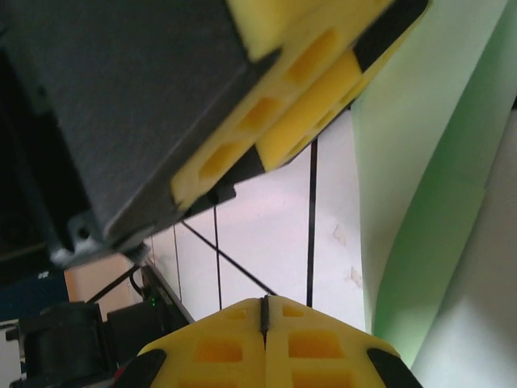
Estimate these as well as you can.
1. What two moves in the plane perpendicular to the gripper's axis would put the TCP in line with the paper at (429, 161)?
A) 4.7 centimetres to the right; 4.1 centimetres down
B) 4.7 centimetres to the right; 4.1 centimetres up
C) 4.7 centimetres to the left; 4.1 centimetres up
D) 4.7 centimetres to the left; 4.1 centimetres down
B
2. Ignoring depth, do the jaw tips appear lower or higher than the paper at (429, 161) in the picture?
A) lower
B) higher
A
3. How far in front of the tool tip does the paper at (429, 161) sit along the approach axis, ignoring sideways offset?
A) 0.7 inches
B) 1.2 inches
A
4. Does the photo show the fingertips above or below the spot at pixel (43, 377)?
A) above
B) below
A
